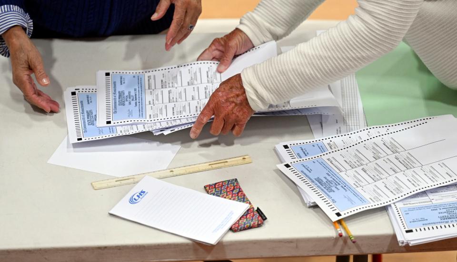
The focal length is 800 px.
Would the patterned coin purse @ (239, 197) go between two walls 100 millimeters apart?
Yes

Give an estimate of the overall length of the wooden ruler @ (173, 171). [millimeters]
I'd guess 300 millimeters.

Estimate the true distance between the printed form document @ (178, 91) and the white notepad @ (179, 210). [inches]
Roughly 13.4 inches.

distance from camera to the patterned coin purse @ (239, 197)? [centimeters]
That's 143.2 centimeters.

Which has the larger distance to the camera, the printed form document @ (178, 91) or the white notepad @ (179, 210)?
It would be the printed form document.

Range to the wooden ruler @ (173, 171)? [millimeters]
It's roughly 1499 millimeters from the lens.

